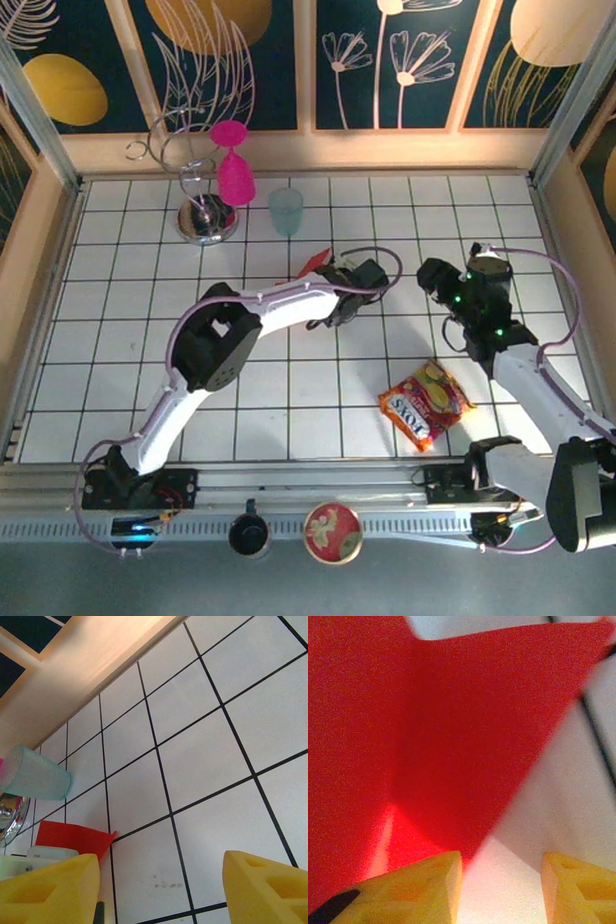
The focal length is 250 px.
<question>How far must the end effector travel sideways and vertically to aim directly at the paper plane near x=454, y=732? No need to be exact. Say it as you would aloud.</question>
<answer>left by two centimetres / up by four centimetres</answer>
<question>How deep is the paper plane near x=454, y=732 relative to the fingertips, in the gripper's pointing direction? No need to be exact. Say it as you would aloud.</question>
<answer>four centimetres</answer>
